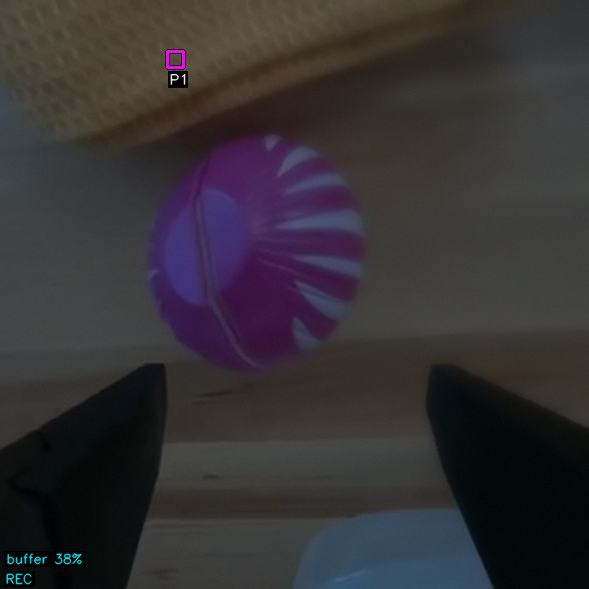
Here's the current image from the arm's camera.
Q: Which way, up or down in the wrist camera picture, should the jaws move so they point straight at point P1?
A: Up
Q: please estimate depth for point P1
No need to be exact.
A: 118mm
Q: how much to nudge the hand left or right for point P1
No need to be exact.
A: 29mm to the left
